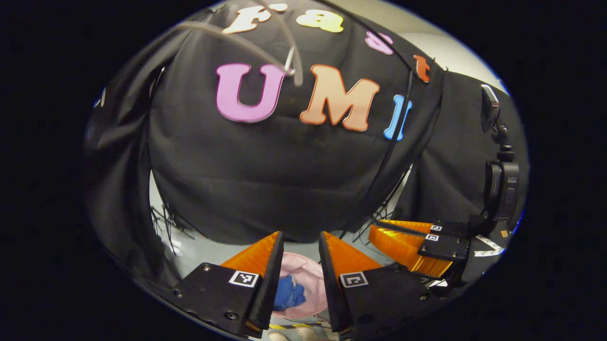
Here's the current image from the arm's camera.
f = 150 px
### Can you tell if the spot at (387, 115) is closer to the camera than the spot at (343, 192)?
Yep

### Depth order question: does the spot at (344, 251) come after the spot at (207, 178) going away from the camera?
Nope

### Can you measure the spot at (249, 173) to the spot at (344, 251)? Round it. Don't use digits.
Sixty-one centimetres

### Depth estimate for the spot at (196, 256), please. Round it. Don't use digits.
Sixty-nine centimetres

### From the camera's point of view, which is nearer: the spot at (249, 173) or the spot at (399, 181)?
The spot at (249, 173)

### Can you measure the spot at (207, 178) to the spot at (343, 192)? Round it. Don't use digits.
Sixty-nine centimetres

